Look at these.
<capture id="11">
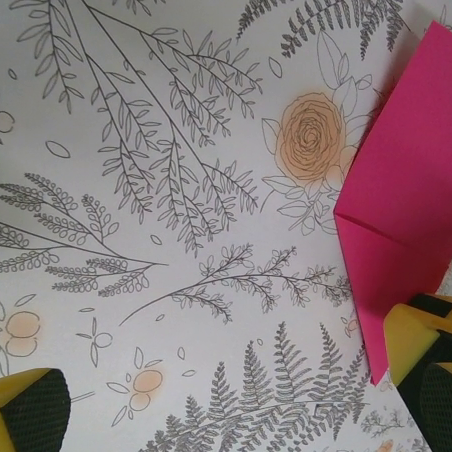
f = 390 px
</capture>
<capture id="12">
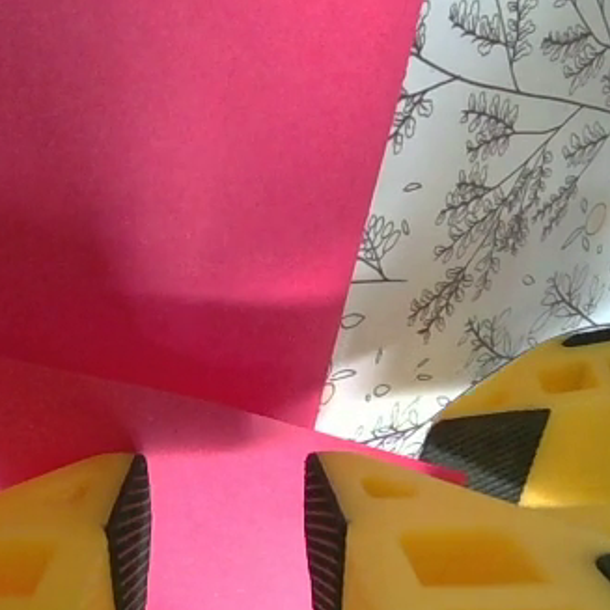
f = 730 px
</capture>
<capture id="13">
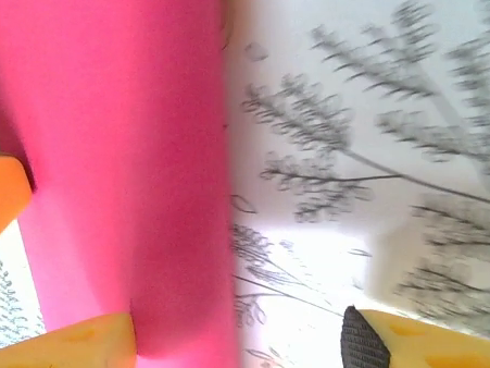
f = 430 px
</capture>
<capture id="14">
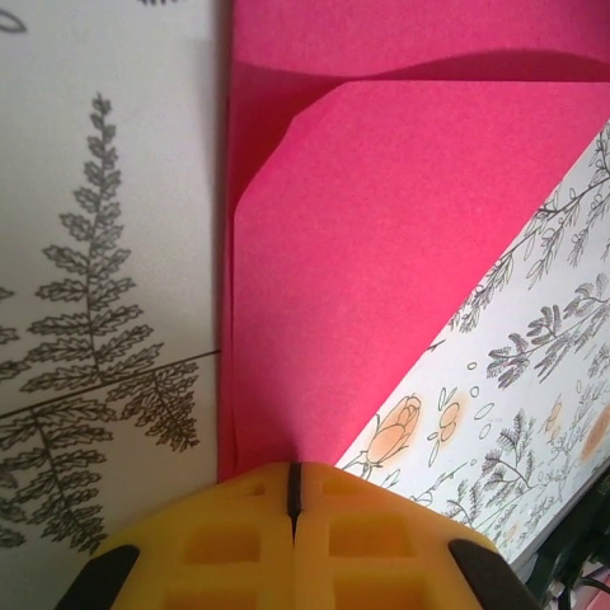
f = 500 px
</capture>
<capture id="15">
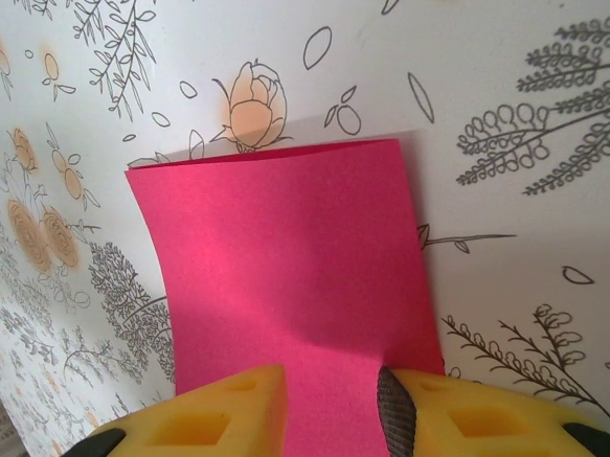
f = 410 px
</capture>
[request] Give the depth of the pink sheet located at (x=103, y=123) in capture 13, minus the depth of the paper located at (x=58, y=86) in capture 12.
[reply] 0.022 m.
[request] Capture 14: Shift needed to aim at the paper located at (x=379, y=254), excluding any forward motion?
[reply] Right: 0.015 m and up: 0.043 m.
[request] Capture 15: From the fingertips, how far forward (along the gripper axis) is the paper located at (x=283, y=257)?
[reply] 0.012 m.
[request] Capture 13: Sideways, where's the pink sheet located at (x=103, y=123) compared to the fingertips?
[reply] Left: 0.035 m.
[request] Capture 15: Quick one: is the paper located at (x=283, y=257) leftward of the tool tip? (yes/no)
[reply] Yes.
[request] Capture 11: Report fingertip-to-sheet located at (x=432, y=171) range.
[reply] 0.172 m.
